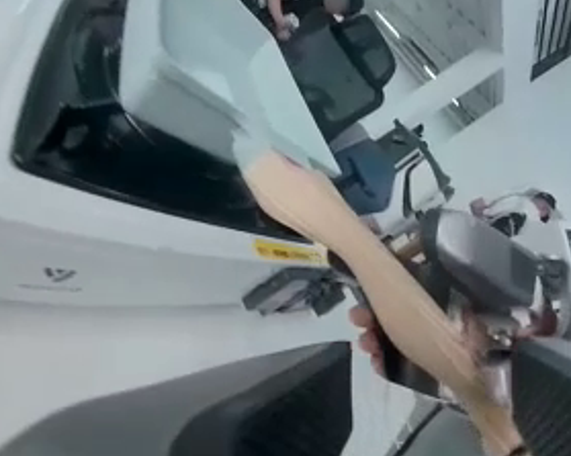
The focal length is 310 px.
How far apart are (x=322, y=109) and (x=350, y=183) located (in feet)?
1.262

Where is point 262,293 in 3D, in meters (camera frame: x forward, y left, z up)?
(0.265, 0.019, -0.052)

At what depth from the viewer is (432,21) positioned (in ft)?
12.000

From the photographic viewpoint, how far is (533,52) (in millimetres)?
2227

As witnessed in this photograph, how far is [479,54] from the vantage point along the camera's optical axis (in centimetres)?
240.0

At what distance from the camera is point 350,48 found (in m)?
1.194

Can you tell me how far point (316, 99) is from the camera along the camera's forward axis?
1330 millimetres

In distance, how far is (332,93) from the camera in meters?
1.318

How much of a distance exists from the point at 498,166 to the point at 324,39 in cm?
285.7

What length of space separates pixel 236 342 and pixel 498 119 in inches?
156.60

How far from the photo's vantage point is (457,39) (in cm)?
332.3

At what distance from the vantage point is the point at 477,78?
246.2 centimetres

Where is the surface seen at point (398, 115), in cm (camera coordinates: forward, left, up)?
(285.1, -107.7, 114.5)

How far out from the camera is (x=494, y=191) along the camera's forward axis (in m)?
2.882

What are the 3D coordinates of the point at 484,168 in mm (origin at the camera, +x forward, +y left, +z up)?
(2999, -2240, 662)

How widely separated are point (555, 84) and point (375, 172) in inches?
127.00
